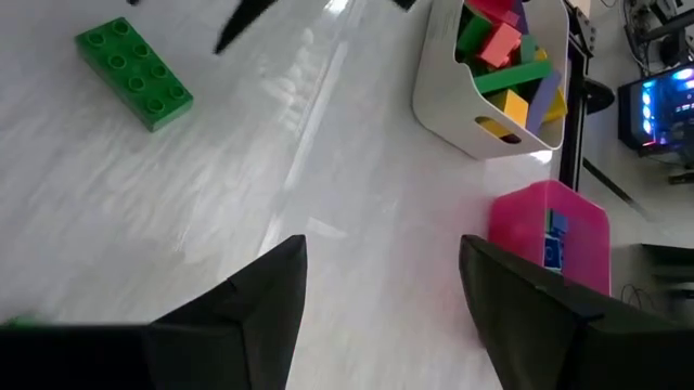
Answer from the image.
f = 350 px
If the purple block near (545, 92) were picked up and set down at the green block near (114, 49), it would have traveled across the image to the left.
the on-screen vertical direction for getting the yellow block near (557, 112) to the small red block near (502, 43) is up
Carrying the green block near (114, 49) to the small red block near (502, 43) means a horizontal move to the right in the frame.
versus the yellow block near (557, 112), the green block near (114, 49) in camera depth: closer
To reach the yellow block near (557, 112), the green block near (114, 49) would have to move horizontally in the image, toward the right.
